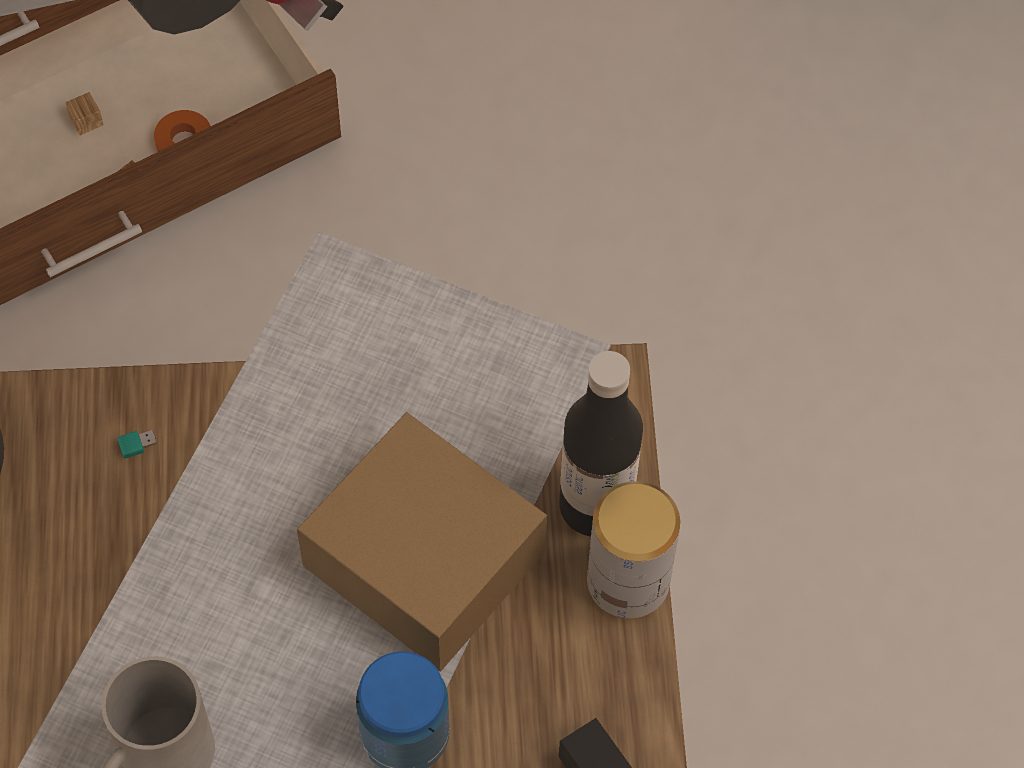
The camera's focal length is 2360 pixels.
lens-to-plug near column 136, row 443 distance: 1.93 metres
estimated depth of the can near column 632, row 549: 1.76 metres
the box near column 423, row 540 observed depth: 1.82 metres
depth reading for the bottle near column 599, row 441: 1.77 metres
